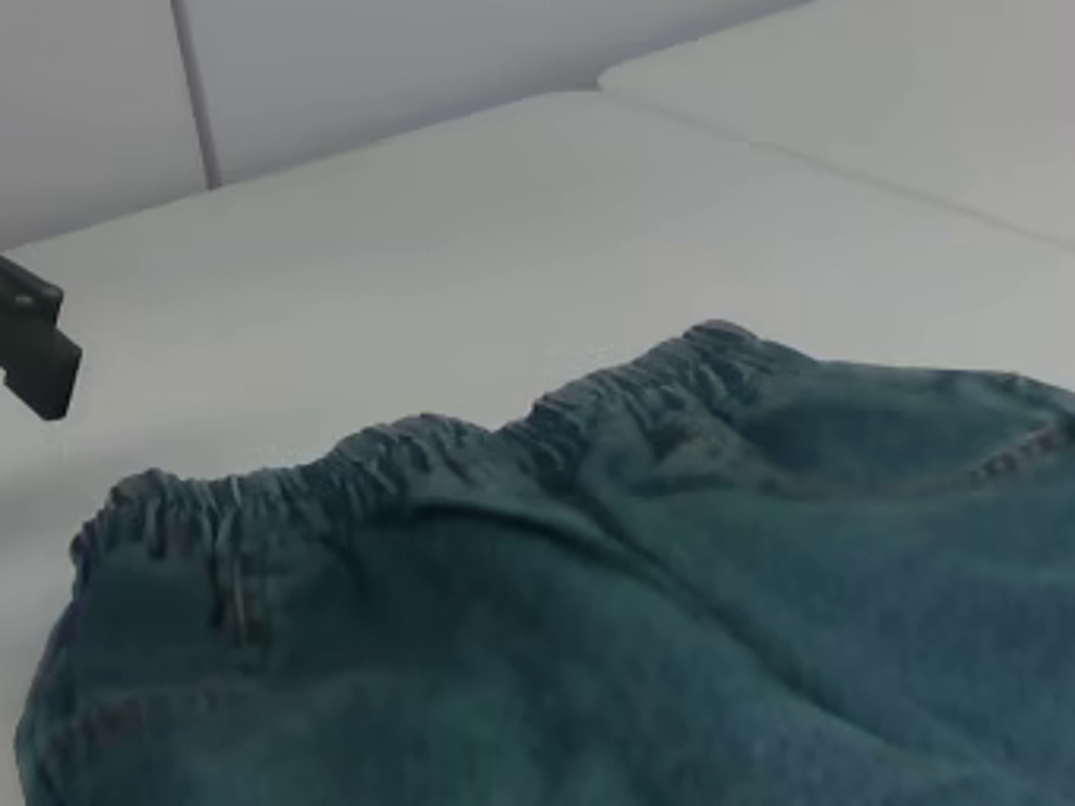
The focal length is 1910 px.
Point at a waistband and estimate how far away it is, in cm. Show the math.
Pixel: (719, 368)
Opposite edges: (73, 554), (806, 359)
Apparent size = √((806 − 73)² + (554 − 359)²) = 758 px
True size ≈ 23.8 cm
Depth = focal length × true size / apparent size = 1910 × 23.8 / 758 = 60.0 cm
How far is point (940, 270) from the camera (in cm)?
68.2
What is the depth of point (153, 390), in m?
0.720
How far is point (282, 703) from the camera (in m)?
0.510
